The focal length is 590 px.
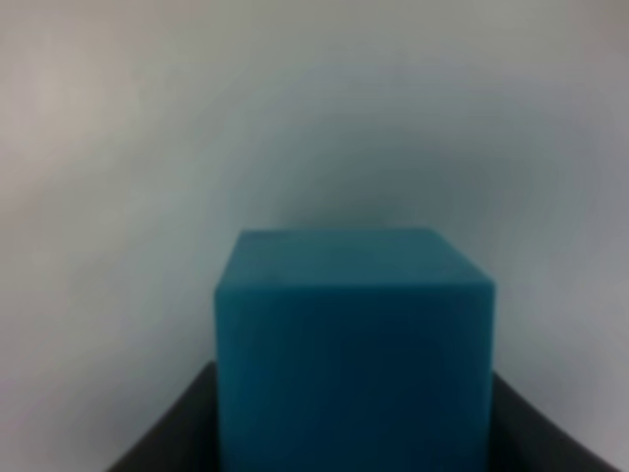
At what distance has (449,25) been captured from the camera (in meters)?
0.160

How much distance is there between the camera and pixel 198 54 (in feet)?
0.493

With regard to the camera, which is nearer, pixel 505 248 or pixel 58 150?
pixel 58 150

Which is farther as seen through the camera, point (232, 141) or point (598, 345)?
point (598, 345)

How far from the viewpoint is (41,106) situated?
145mm

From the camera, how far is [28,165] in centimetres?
14.6

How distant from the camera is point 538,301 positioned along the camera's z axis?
17.6 centimetres

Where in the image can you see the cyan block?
[354, 334]

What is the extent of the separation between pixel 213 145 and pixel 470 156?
0.232 feet

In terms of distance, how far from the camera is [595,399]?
103 millimetres

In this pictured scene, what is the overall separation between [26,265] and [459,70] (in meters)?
0.123

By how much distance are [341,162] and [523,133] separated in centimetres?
5.3

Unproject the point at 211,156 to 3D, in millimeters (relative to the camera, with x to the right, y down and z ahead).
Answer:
(-26, -21, 154)

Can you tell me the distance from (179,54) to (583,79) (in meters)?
0.112

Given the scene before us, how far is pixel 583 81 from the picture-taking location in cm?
17.0

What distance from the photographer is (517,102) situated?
0.167 meters

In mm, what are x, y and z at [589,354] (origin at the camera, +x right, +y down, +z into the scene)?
(84, 35, 181)
